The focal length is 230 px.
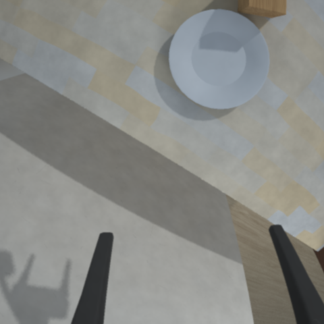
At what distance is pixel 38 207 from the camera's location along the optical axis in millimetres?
522

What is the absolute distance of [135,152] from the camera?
3.415ft

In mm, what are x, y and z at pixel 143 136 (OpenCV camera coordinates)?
(-32, -45, 405)

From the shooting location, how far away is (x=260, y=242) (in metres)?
1.606

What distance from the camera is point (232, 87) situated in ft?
1.129

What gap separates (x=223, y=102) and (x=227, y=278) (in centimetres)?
64.9

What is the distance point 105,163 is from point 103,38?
56.9 cm

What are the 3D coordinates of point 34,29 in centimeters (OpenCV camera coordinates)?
(-22.9, -23.9, 31.4)

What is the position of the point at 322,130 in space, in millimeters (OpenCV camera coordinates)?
(318, -63, 369)

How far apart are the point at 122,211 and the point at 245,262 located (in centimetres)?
152.6

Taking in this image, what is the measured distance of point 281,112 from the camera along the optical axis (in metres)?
0.363

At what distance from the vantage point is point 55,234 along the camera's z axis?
0.498 meters

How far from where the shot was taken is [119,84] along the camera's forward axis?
0.362 meters

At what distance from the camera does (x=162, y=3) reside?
29.3 centimetres

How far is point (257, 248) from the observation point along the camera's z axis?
1.647 meters
